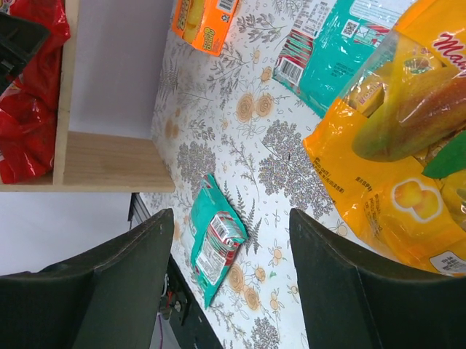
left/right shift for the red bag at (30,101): 25.0 centimeters left
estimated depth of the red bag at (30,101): 34.9 centimeters
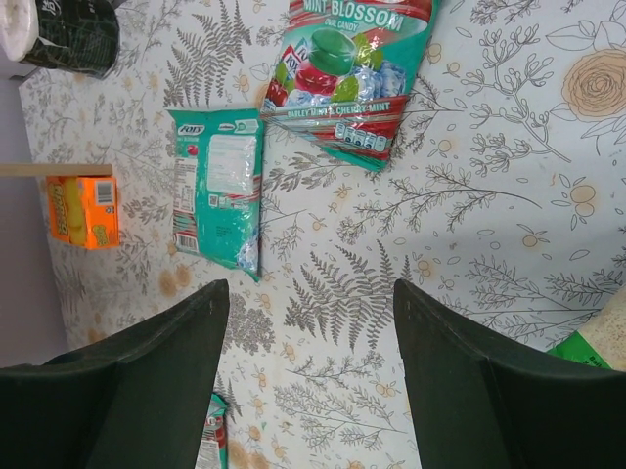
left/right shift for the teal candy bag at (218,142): 9.6 centimeters left
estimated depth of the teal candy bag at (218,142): 39.2 centimeters
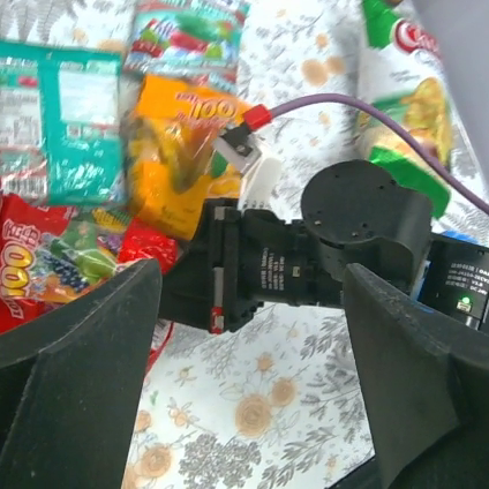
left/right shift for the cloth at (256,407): 0.4 centimeters right
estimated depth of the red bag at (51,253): 35.7 centimeters
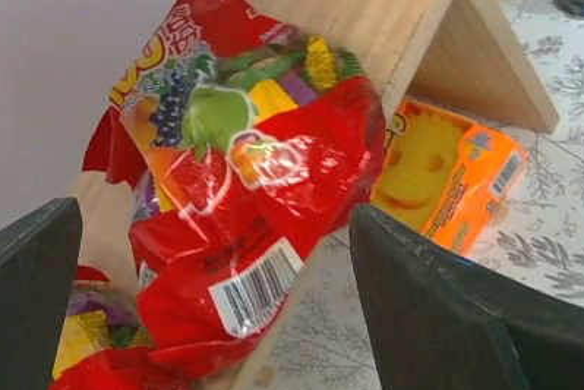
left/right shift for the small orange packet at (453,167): 17.2 centimeters right
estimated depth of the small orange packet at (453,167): 41.9 centimeters
